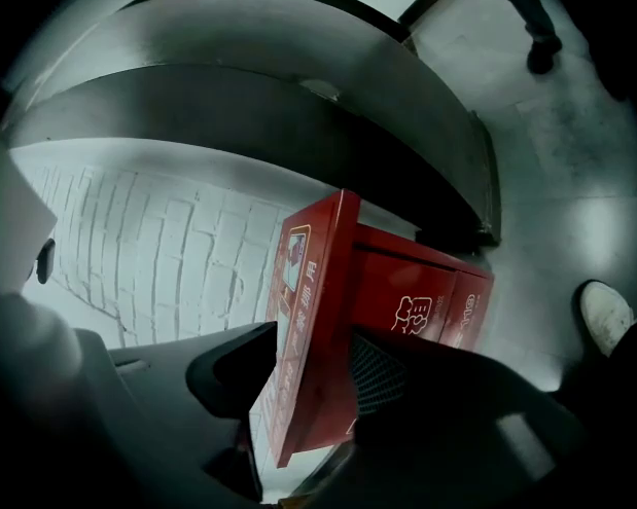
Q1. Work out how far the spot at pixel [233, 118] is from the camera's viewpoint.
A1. 16.4 cm

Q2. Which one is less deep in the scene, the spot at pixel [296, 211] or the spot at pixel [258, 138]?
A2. The spot at pixel [258, 138]

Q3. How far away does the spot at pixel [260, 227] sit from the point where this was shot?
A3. 33.4 cm

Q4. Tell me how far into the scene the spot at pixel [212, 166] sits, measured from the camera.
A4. 26.2 cm

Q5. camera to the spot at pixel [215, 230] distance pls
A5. 29.8 cm

